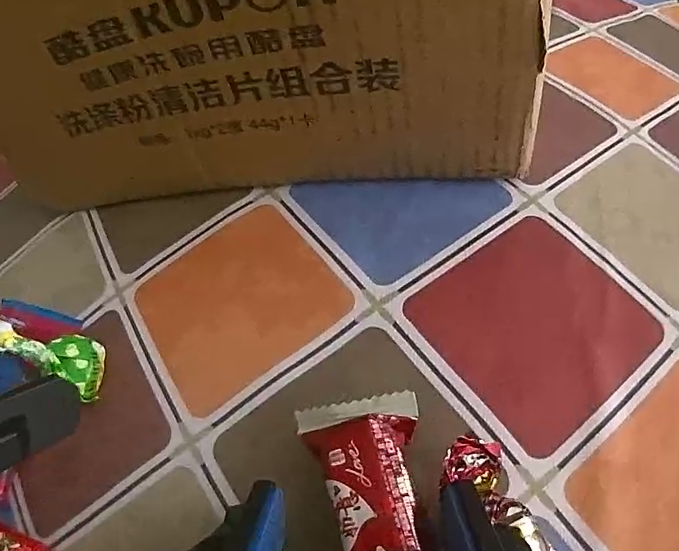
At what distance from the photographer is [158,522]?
0.442 ft

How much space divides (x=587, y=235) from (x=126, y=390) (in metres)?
0.18

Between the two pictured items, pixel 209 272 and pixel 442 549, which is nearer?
pixel 442 549

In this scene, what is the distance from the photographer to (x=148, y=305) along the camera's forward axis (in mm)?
186

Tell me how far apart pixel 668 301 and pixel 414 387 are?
96mm

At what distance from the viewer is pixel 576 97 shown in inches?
8.67

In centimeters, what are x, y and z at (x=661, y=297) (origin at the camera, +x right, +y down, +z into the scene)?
(11.1, 0.4, 15.0)

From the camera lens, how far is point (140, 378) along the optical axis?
0.548ft

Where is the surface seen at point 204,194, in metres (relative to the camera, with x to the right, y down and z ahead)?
(-0.059, -0.037, 0.216)

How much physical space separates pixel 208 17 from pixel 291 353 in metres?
0.11

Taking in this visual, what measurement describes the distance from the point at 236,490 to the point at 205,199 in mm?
127

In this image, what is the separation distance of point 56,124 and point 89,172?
31 millimetres

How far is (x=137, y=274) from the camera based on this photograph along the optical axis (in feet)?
0.65

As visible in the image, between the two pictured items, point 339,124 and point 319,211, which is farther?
point 319,211

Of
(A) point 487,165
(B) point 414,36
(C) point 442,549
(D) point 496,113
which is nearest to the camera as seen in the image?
(C) point 442,549

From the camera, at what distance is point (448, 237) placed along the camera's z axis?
0.588 feet

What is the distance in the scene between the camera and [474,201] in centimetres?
18.7

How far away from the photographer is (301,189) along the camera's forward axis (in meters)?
0.21

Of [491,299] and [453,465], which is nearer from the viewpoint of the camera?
[453,465]

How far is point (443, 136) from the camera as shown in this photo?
17.4cm

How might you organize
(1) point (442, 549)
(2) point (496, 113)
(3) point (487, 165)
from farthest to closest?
(3) point (487, 165) > (2) point (496, 113) > (1) point (442, 549)

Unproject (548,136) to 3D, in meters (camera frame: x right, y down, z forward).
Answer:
(0.090, -0.064, 0.204)

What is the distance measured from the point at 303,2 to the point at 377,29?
0.02 m
